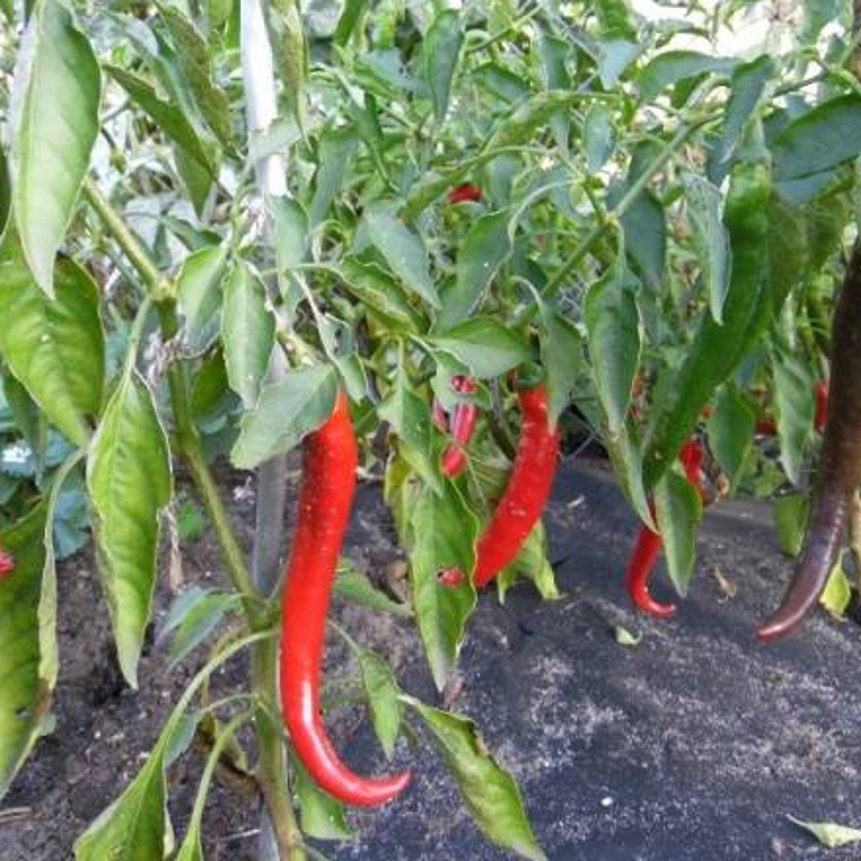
Check whether the width of the green chili pepper @ <732, 327> is under 40 mm.
yep
Which is larger in absolute terms, the green leaf @ <130, 511> or the long red chili pepper @ <312, 607>?
the long red chili pepper
How far do you reckon the green leaf @ <130, 511> is from the green chili pepper @ <732, 327>?
256 mm
